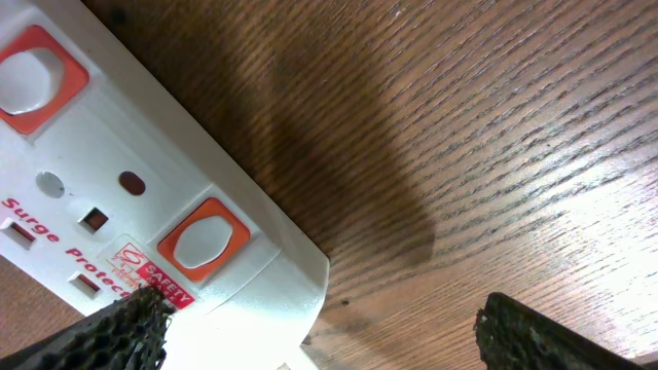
* **the orange-red switch at pixel (211, 234) width across:** 16 millimetres
* **camera depth of the orange-red switch at pixel (211, 234):** 90 millimetres
* **the orange-red switch at pixel (211, 234) measured length:** 22 millimetres
